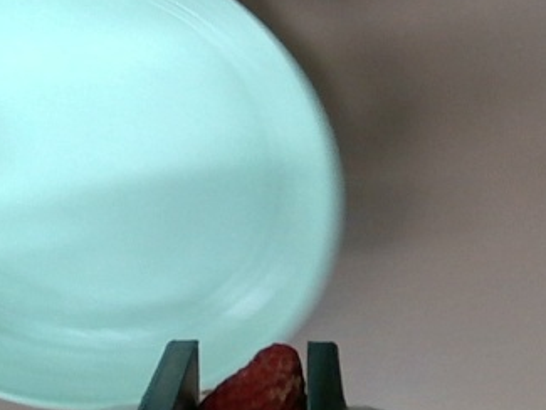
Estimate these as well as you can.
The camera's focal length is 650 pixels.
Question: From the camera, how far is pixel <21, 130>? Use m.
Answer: 0.247 m

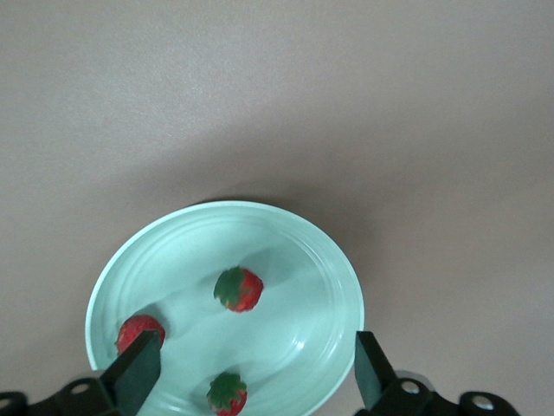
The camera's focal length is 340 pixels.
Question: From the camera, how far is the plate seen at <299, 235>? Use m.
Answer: 0.243 m

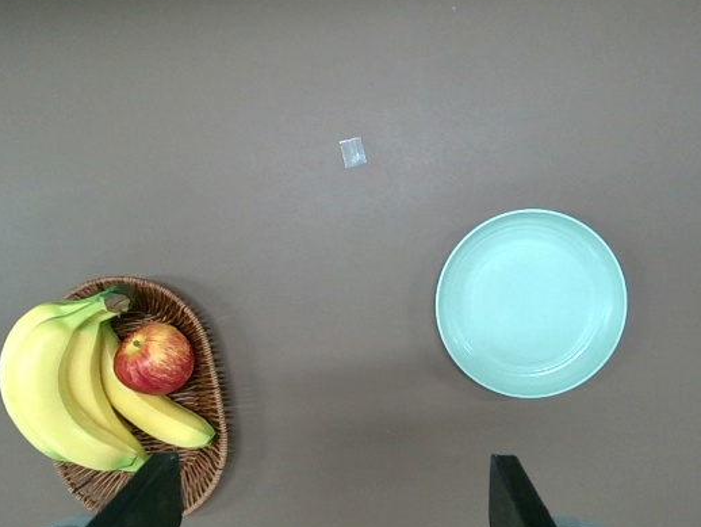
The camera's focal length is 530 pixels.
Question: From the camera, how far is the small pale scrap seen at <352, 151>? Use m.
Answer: 0.572 m

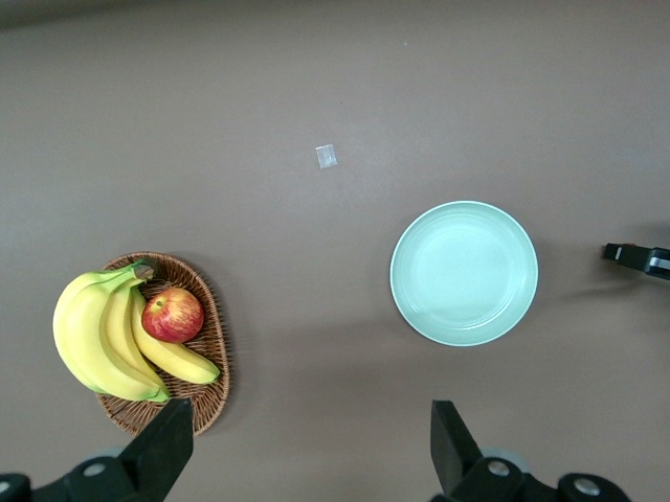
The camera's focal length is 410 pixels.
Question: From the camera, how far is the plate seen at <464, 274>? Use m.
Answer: 0.563 m

